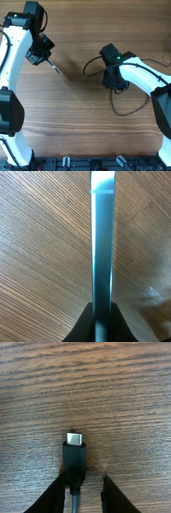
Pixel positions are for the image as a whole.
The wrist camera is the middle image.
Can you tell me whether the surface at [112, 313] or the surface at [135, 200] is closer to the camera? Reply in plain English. The closer one is the surface at [112, 313].
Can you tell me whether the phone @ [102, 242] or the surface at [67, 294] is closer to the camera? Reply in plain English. The closer one is the phone @ [102, 242].
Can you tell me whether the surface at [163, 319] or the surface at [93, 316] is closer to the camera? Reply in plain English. The closer one is the surface at [93, 316].
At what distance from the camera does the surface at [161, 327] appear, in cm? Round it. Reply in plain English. Depth: 29 cm.
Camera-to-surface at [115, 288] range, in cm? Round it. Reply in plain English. Somewhere near 25 cm.
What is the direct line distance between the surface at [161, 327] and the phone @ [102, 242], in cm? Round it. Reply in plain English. 30 cm or so.
